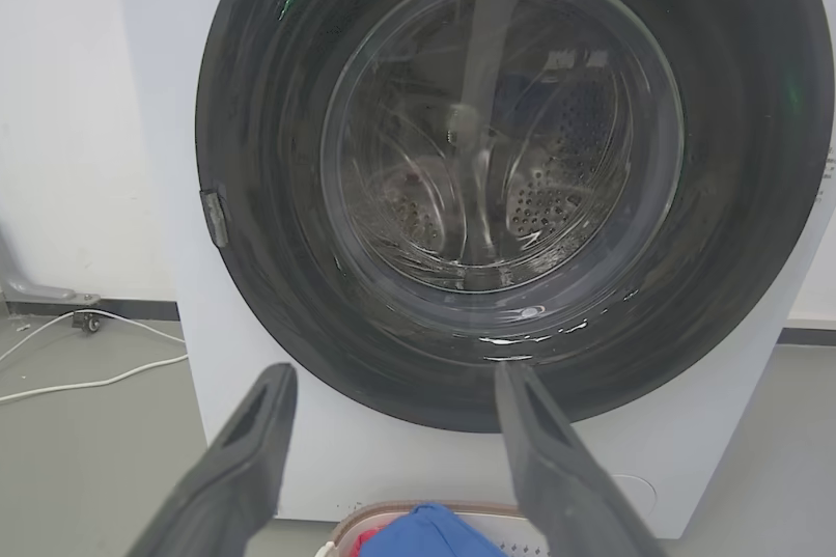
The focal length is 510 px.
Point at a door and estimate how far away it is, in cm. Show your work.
Location: (740, 196)
Endpoints: (202, 210), (810, 210)
Apparent size = 810 - 202 = 608 px
True size ~ 48.5 cm
Depth = focal length * true size / apparent size = 510 * 48.5 / 608 = 40.7 cm
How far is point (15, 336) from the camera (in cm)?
111.5
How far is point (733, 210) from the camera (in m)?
0.404
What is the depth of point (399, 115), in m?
0.450
